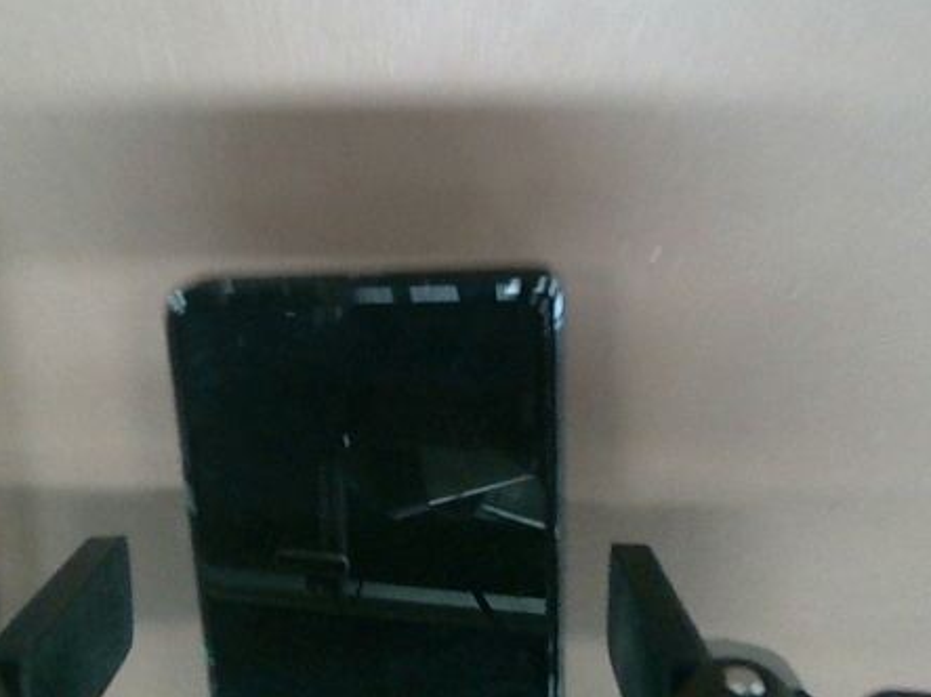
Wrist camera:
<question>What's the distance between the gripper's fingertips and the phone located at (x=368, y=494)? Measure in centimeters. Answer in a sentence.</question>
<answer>The straight-line distance between the gripper tips and the phone located at (x=368, y=494) is 2.5 cm.</answer>
